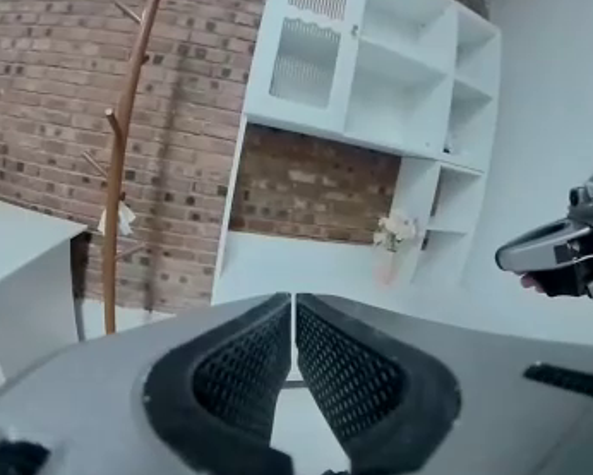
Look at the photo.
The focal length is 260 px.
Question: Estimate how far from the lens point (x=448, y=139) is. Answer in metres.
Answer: about 0.971 metres

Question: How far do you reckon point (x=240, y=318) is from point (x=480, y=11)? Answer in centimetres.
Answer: about 191.0 centimetres

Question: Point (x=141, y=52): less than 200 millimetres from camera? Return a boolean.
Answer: false

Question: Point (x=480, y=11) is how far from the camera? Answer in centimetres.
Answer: about 95.4 centimetres

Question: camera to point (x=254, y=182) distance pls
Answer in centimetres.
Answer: about 99.6 centimetres

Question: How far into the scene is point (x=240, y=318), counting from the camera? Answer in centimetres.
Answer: about 9.9 centimetres

